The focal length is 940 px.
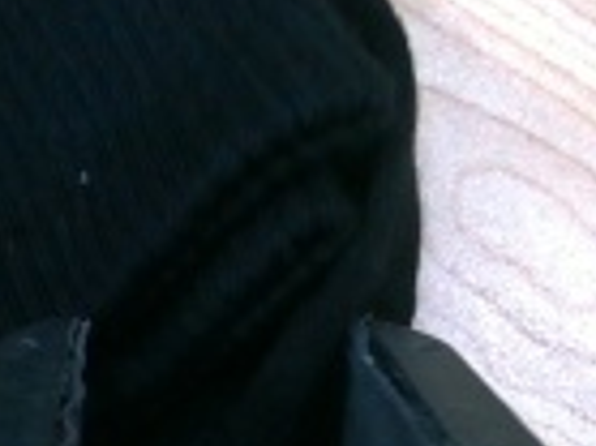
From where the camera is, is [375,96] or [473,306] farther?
[473,306]

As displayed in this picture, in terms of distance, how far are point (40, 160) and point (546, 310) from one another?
0.222 ft

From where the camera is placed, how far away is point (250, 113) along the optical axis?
0.103m

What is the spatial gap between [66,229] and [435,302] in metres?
0.051

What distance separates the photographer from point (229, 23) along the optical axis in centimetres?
10.8

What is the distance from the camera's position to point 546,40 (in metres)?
0.138

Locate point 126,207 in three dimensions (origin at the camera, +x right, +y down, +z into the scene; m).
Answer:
(-0.019, -0.002, 0.103)

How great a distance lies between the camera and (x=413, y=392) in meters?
0.082

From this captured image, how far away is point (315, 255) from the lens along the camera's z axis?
0.329 feet

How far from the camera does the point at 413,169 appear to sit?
0.431 ft

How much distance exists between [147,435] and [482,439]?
0.038 m

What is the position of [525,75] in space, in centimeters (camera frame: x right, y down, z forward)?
(3.0, -2.0, 13.6)

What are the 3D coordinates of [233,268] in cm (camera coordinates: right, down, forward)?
(-0.7, 0.5, 9.9)

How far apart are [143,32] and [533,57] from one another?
0.183 feet

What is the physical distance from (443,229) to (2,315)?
0.199ft

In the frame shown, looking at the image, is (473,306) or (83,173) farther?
(473,306)

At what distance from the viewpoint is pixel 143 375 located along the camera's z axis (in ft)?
0.315

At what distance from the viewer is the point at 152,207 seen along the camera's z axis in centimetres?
10.1

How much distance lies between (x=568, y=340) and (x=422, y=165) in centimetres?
3.0

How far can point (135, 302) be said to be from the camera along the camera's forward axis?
0.098 meters
